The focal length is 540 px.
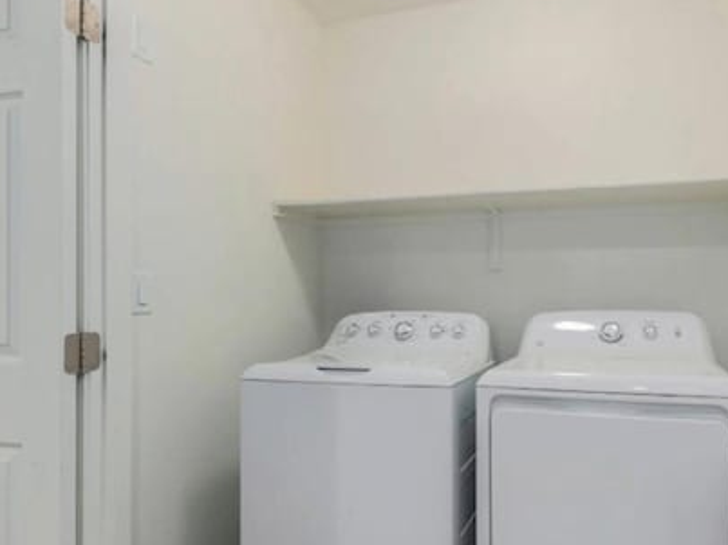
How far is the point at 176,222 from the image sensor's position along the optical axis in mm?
1781

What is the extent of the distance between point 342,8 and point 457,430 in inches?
79.1

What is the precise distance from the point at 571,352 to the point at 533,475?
2.02 ft

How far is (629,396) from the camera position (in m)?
1.34

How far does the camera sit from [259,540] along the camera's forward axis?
166 centimetres

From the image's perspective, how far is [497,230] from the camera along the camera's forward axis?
7.65 feet

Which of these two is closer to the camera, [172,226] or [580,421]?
[580,421]

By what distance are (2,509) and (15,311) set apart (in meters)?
0.44

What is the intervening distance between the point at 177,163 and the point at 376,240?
1.03 m

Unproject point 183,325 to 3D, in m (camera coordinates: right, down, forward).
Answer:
(-0.57, 0.17, 1.79)

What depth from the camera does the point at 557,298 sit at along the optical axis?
2222mm

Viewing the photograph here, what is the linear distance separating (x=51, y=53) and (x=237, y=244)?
915 millimetres

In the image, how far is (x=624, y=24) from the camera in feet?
7.19

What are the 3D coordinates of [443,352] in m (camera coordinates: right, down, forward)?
(0.31, 0.31, 2.02)

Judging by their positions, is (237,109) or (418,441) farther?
(237,109)

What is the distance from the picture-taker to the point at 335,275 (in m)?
2.65

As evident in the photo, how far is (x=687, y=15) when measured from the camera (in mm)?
2092

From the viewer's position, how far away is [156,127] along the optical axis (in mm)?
1723

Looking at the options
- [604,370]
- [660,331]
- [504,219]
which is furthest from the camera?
[504,219]

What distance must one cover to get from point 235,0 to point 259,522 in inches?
72.5

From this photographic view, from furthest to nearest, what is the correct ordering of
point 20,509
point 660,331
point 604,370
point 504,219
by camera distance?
point 504,219 > point 660,331 > point 604,370 > point 20,509

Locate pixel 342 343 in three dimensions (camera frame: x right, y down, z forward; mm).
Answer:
(-81, 296, 2234)

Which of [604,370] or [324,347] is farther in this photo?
[324,347]
